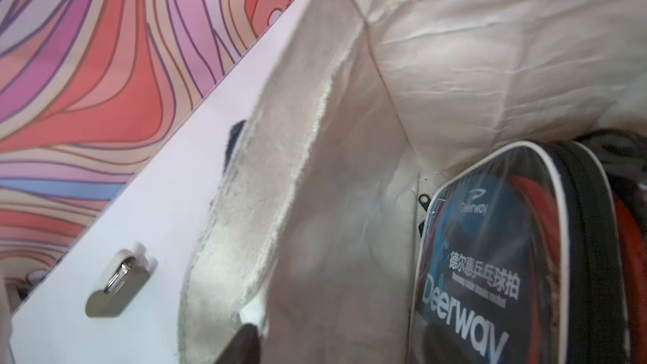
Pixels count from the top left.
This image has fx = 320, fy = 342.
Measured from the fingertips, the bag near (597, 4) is 13.9 cm away.
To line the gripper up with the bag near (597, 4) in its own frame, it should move 9.1 cm to the right and 8.4 cm up.
